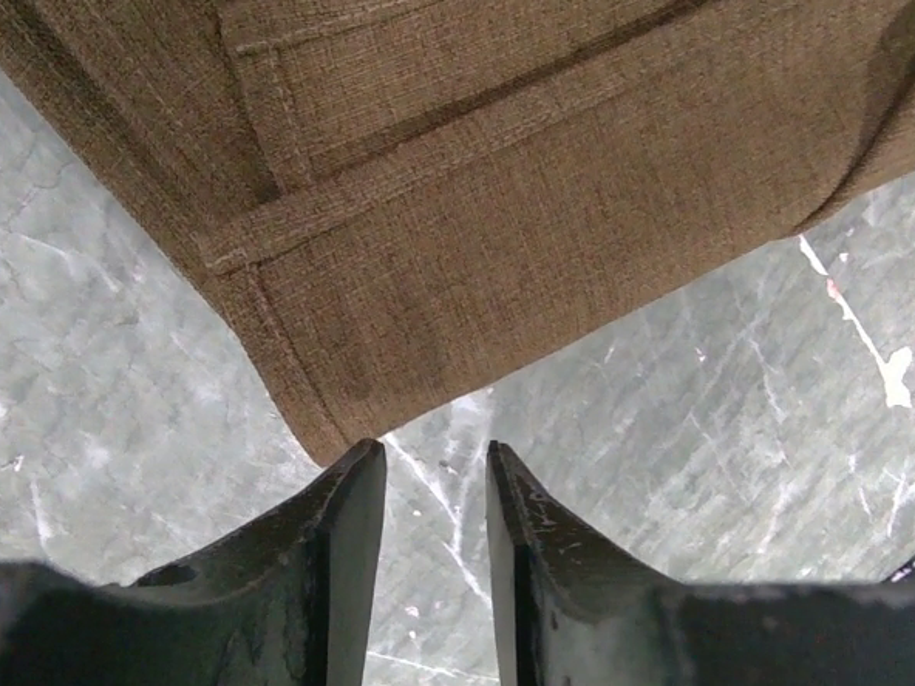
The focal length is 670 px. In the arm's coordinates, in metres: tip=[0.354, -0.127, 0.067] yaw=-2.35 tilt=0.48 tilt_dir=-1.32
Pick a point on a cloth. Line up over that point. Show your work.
Cloth: pixel (427, 176)
Going straight down, the gripper lands at: (410, 397)
Offset right in the image ≈ 0.007 m
Offset up in the image ≈ 0.054 m
Image right, in the arm's axes = (cos(yaw), sin(yaw)) = (cos(-2.35), sin(-2.35)) = (-0.703, -0.711)
Image up, in the arm's axes = (-sin(yaw), cos(yaw)) = (0.711, -0.703)
Move = offset right × image right + offset up × image up = 0.007 × (-0.703, -0.711) + 0.054 × (0.711, -0.703) = (0.033, -0.043) m
Goal = tip + move = (0.354, -0.127) + (0.033, -0.043) = (0.387, -0.170) m
Length of the move = √(0.033² + (-0.043)²) = 0.054 m
Lined up already (within 0.02 m)? 0.054 ≥ 0.02, so no
